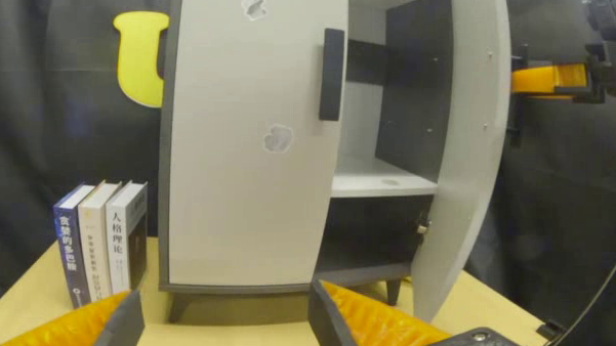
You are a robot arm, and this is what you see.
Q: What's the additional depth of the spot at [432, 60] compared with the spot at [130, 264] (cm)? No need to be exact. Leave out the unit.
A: 8
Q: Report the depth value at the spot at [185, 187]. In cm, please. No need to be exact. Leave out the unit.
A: 46
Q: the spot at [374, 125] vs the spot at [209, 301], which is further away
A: spot at [374, 125]
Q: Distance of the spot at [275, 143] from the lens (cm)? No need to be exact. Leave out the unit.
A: 49
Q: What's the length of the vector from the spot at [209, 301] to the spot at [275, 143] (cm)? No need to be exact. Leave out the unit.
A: 44
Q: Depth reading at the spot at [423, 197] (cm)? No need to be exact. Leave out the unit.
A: 66
